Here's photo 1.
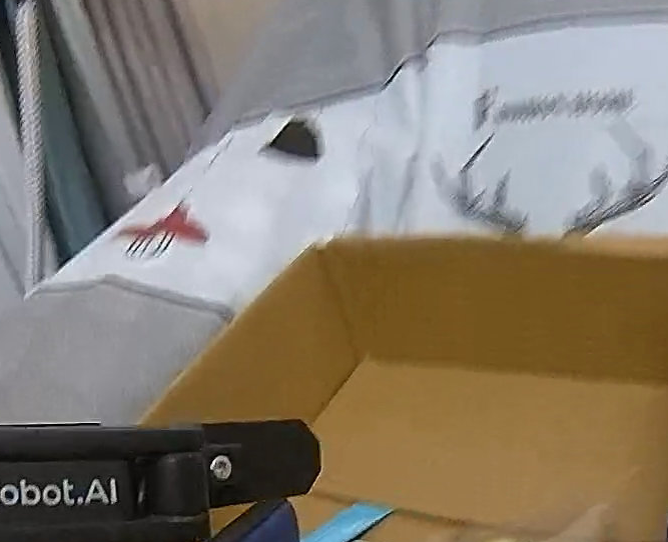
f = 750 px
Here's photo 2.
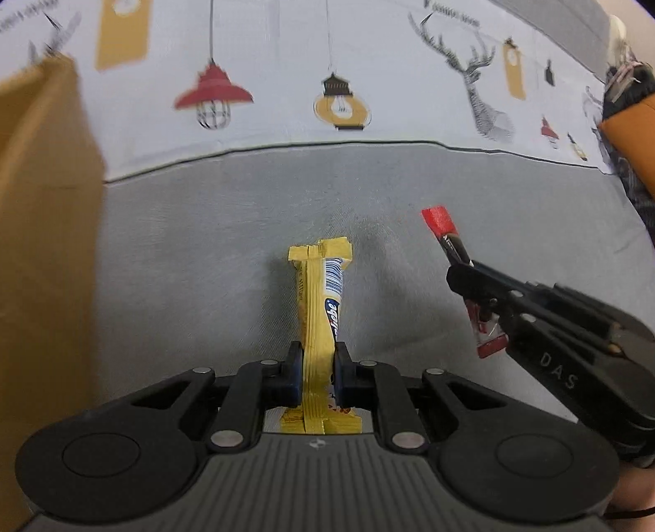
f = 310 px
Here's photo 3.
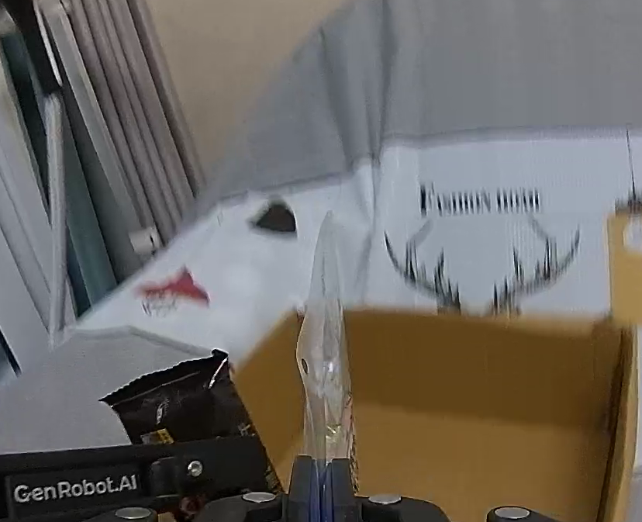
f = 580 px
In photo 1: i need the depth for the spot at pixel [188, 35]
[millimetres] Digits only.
1104
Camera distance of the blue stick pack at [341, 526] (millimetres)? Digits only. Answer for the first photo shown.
411
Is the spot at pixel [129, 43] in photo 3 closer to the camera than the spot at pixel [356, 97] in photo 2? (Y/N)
N.
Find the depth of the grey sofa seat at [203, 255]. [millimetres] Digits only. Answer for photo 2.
216
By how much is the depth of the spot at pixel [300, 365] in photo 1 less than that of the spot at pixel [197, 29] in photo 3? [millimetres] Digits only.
515
